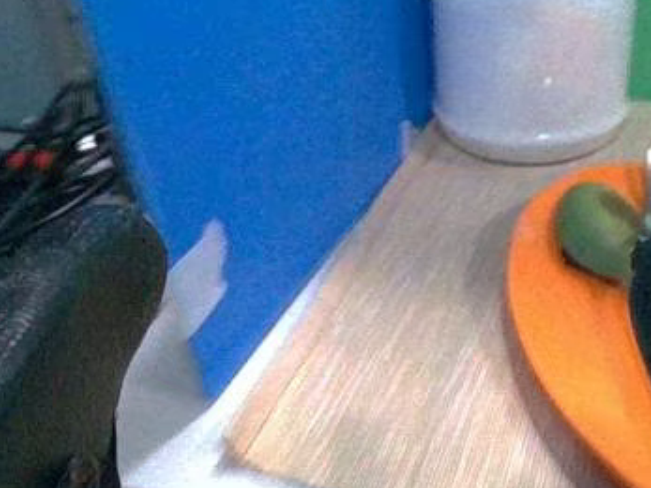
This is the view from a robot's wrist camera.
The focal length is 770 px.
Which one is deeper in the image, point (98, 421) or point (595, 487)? point (595, 487)
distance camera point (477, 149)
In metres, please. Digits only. 0.425
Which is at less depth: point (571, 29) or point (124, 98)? point (124, 98)
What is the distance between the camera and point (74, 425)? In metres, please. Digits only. 0.075
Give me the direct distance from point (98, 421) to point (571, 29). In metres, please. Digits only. 0.359
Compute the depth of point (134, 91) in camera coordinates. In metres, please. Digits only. 0.223
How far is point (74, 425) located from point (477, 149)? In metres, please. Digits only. 0.373
